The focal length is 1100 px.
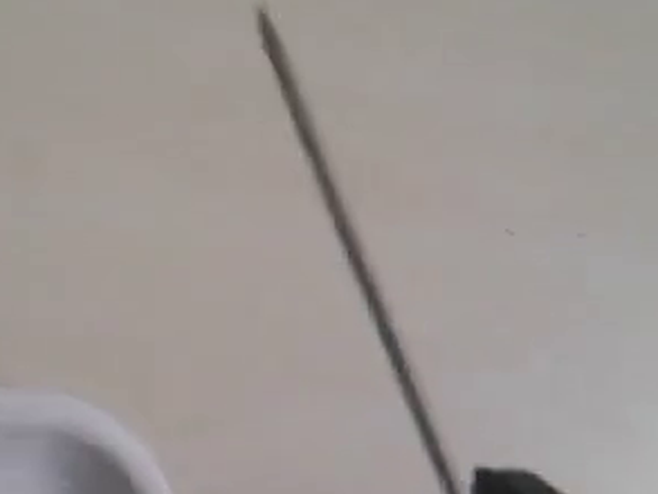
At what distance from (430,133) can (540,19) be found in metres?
0.06

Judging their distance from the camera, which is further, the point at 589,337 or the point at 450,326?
the point at 589,337

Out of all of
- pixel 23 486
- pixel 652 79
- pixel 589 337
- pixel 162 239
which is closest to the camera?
pixel 23 486

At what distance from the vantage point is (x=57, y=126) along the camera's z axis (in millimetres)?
246

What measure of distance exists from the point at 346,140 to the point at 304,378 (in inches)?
2.47

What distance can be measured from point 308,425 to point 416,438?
29mm

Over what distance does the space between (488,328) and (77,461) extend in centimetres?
11.6

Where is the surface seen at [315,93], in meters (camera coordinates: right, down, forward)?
(-0.004, -0.039, 0.282)

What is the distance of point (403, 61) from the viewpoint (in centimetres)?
29.7

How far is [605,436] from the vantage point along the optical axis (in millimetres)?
301

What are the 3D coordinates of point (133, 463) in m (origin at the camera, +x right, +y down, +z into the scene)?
(-0.041, 0.045, 0.228)

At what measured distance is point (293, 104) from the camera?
278 millimetres

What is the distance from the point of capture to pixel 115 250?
0.809ft

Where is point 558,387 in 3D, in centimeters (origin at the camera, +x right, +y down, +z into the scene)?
(5.9, 3.6, 29.7)

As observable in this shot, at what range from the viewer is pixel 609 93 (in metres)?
0.33

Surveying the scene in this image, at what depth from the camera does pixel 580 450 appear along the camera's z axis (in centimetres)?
29.6

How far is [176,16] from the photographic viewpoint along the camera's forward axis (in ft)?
0.88

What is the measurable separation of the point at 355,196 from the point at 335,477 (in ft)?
0.23

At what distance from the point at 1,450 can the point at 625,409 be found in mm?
167

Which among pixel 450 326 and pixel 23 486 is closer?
pixel 23 486

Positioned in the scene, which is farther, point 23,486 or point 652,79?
point 652,79

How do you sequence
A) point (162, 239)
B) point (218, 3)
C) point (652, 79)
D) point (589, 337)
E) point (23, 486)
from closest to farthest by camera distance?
point (23, 486) → point (162, 239) → point (218, 3) → point (589, 337) → point (652, 79)

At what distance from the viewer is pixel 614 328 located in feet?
1.02
